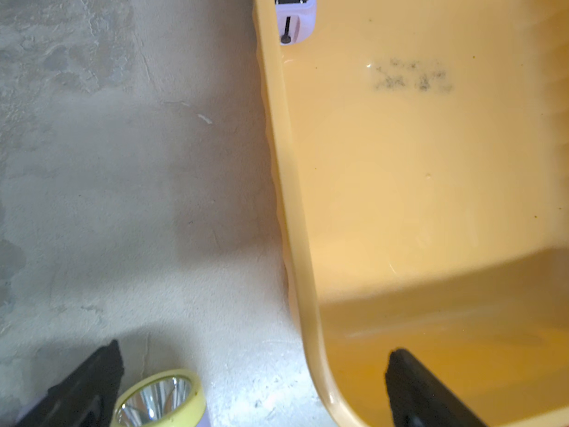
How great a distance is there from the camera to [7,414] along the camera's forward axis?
0.150m

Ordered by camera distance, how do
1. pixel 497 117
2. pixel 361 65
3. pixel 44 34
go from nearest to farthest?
pixel 44 34
pixel 361 65
pixel 497 117

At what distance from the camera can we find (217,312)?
17.9 cm

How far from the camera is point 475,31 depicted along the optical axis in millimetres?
232

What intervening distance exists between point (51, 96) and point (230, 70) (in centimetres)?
10.3

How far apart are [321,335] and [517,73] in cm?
24.7

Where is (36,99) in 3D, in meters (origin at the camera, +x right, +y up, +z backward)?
(-0.137, 0.059, -0.158)

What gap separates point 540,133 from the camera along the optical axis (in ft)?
0.771

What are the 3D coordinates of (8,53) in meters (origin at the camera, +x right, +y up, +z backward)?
(-0.153, 0.083, -0.154)

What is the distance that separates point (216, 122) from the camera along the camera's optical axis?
0.600ft

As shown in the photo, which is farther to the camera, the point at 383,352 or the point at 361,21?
the point at 361,21

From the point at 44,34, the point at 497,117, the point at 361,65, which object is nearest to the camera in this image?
the point at 44,34

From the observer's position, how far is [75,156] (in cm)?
16.2

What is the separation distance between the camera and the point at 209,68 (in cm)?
18.3

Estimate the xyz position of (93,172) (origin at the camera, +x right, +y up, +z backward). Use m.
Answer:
(-0.107, 0.022, -0.164)

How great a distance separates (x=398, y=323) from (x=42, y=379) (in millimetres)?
201

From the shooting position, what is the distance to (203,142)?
18.1 centimetres

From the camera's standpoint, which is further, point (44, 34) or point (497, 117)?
point (497, 117)

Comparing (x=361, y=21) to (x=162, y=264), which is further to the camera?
(x=361, y=21)

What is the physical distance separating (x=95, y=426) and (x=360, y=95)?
203mm

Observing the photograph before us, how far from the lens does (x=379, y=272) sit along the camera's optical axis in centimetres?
20.5

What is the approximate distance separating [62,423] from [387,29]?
0.817 ft

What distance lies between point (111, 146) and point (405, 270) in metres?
0.193
